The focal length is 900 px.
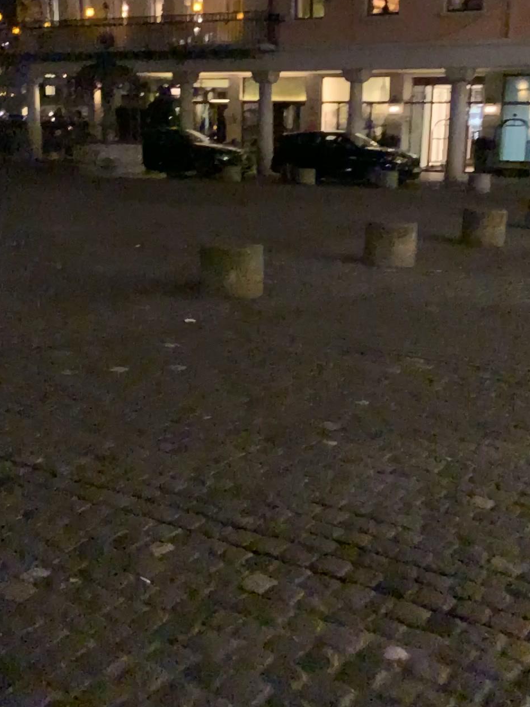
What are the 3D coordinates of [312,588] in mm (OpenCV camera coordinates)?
(132, 658, 2525)

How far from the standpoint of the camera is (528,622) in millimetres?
2359

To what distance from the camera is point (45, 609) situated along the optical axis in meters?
2.41

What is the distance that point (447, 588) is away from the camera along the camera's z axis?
2530mm

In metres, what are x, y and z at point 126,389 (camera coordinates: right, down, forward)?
(-0.68, 0.18, 4.44)

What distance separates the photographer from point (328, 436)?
12.4 feet

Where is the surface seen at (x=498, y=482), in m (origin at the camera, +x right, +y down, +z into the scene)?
(0.86, 0.48, 3.29)

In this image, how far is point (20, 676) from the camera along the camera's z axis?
2127mm

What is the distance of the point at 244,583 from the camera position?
2545 millimetres

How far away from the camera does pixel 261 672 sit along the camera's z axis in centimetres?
214

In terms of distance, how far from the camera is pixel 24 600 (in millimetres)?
2459

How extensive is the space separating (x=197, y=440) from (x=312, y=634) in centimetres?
152

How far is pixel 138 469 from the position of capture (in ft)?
11.1
